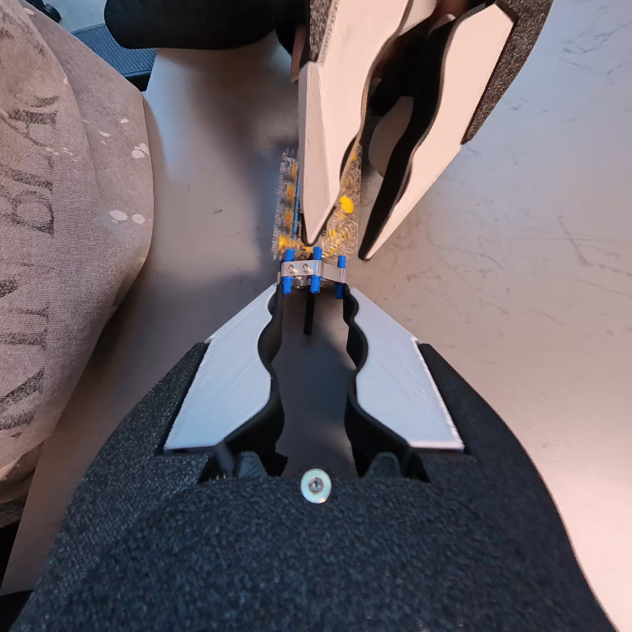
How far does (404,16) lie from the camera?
9.0 cm

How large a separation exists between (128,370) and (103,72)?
216 millimetres

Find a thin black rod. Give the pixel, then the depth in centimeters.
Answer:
(309, 314), 15.3 centimeters

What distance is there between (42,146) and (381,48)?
0.564 feet

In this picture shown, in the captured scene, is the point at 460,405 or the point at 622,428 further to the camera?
the point at 622,428

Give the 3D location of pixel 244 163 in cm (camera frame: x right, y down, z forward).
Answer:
(-5.2, -11.1, 19.3)

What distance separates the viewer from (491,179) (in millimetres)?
160

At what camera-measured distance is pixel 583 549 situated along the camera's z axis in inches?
4.49

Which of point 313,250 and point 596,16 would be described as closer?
point 313,250

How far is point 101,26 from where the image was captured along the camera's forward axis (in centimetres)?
31.0

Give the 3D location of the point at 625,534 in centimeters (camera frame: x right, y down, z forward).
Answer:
(13.2, 9.3, 11.3)

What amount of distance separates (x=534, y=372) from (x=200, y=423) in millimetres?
153

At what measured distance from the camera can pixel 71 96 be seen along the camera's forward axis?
15.3cm

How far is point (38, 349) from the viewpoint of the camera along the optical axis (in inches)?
5.24

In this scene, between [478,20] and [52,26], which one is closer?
[478,20]

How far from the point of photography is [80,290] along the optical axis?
14.8 cm

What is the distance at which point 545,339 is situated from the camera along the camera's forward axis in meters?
0.135

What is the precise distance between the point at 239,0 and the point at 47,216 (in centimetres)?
22.2
